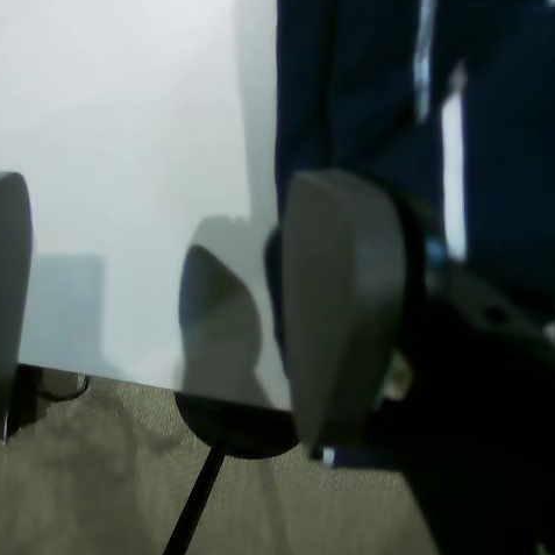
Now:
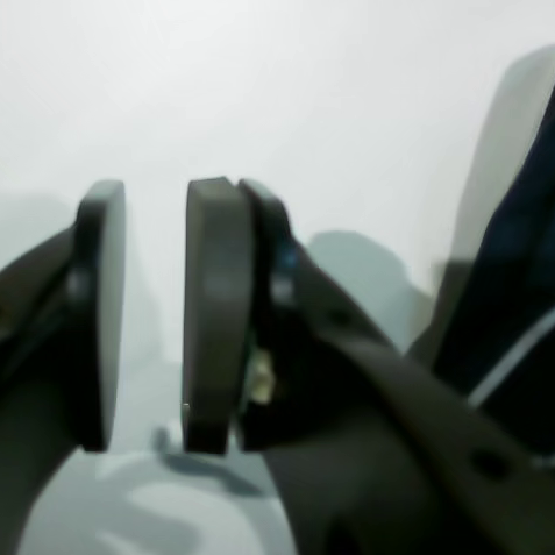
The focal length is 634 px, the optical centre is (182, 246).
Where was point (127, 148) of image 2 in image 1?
out of view
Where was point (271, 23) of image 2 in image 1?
out of view
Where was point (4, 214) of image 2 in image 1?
out of view
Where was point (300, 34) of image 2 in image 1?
out of view
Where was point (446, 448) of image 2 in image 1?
on the gripper
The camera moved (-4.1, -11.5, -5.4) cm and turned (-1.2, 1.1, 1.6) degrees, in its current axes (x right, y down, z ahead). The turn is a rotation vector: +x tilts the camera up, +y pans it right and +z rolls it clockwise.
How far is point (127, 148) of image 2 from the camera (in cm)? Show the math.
In image 1: out of view, so can't triangulate
Depth by eye ≈ 22.1 cm
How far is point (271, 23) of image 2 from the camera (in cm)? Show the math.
In image 1: out of view, so can't triangulate
Depth by eye ≈ 19.9 cm
